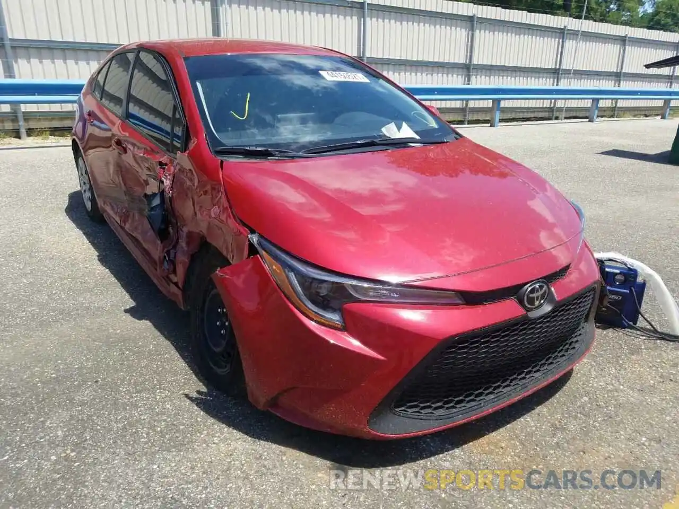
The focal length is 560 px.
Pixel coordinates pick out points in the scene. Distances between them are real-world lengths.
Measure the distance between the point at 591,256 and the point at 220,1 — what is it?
10168mm

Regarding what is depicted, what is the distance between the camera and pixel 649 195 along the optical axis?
7004 millimetres

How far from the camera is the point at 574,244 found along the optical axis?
2510mm

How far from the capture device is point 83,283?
3.97 metres

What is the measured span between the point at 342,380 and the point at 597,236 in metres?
3.97

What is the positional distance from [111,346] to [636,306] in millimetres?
3078

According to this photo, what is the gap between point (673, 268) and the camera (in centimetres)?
447

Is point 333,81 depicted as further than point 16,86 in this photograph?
No

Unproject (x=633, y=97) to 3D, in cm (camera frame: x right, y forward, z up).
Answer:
(819, 1571, 437)

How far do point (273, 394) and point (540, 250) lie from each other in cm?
123

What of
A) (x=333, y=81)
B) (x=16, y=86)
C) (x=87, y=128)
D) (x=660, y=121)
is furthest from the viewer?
(x=660, y=121)

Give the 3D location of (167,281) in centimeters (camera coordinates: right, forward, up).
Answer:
(-95, 312, -15)

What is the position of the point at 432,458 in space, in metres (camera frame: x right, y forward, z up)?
(0.39, 2.34, -0.85)

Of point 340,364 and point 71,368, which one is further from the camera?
point 71,368

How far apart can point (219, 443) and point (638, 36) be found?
22007mm

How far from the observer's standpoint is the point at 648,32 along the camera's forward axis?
789 inches

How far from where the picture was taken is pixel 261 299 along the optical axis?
216 cm

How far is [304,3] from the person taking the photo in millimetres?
12008

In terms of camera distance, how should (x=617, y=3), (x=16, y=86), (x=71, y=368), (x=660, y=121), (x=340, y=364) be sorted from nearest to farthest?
(x=340, y=364) < (x=71, y=368) < (x=16, y=86) < (x=660, y=121) < (x=617, y=3)

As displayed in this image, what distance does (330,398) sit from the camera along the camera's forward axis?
82.8 inches

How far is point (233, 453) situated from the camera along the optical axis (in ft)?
7.64

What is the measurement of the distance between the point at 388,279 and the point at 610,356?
1816 mm

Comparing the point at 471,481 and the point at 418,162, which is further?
the point at 418,162
